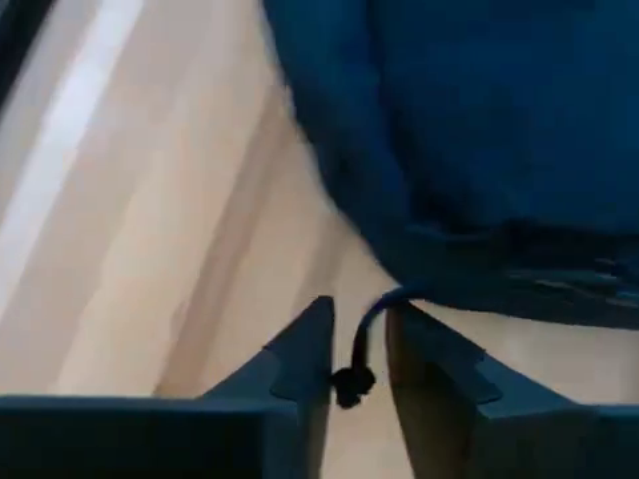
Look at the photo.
[INFO] depth of the spot at pixel (554, 370): 0.163 m
[INFO] spatial distance the spot at pixel (19, 317) to the spot at pixel (183, 189): 0.106 m
[INFO] the spot at pixel (108, 333) depth (from camera): 0.204 m
[INFO] closer to viewer the spot at pixel (622, 429) vs the spot at pixel (441, 391): The spot at pixel (622, 429)
[INFO] distance camera to the spot at pixel (157, 294): 0.203 m
[INFO] measured depth of the spot at pixel (183, 189): 0.211 m
[INFO] the spot at pixel (19, 317) camera depth: 0.215 m
